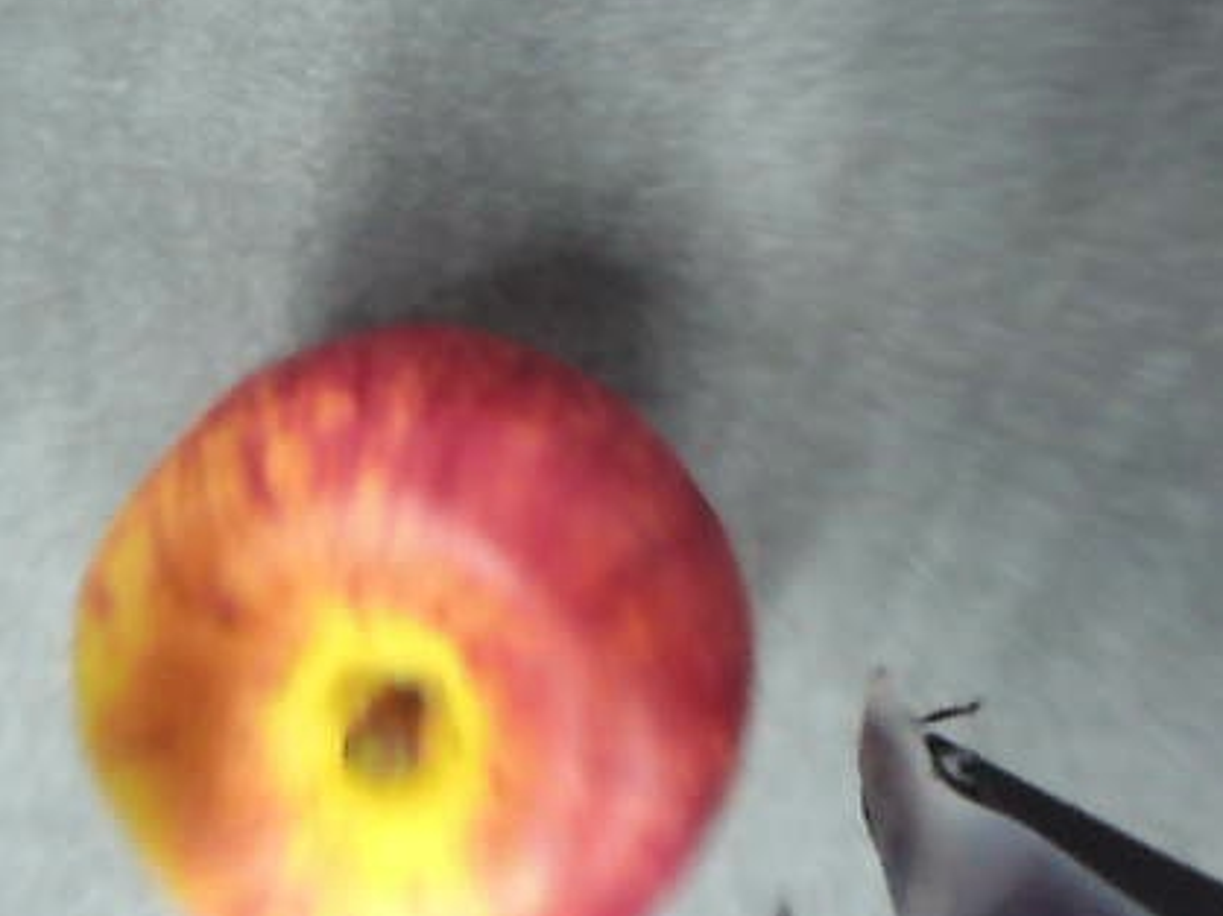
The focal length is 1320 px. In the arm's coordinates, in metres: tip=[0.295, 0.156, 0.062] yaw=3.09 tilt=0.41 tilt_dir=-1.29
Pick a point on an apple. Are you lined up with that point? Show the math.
Apple: at (411, 671)
Where the gripper would land: (416, 742)
Error right in the picture ≈ 0.000 m
Error up in the picture ≈ 0.008 m
Picture right, in the arm's axes = (cos(yaw), sin(yaw)) = (cos(3.09), sin(3.09)) = (-0.999, 0.052)
Picture up, in the arm's axes = (-sin(yaw), cos(yaw)) = (-0.052, -0.999)
Move = error right × picture right + error up × picture up = 0.000 × (-0.999, 0.052) + 0.008 × (-0.052, -0.999) = (0.000, -0.008) m
New position = tip + move = (0.295, 0.156) + (0.000, -0.008) = (0.295, 0.148) m
Length of the move = √(0.000² + (-0.008)²) = 0.008 m
Lined up (within 0.02 m)? 0.008 < 0.02, so yes
